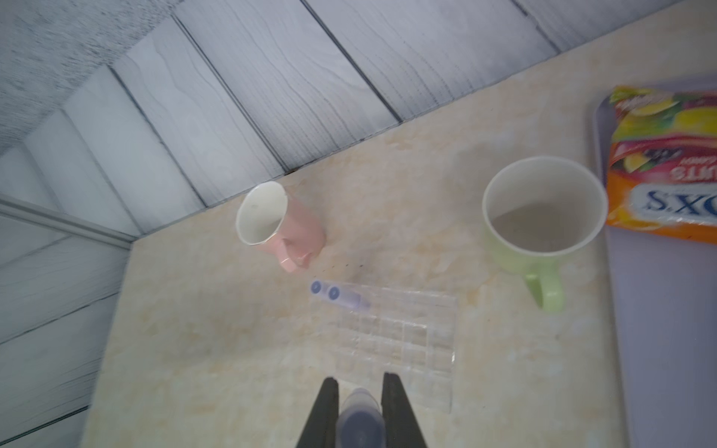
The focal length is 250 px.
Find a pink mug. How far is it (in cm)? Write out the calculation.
Pixel: (300, 240)
Endpoints: (244, 199), (314, 256)
Apparent size = sqrt((314 - 244)^2 + (256 - 199)^2) = 90 px
Real size: about 12.2 cm
Distance = focal length * real size / apparent size = 250 * 12.2 / 90 = 33.9 cm
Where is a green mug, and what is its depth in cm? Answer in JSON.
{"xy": [543, 198], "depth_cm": 24.7}
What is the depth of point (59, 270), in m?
0.521
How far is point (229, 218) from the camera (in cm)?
52.0
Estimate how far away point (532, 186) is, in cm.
24.0
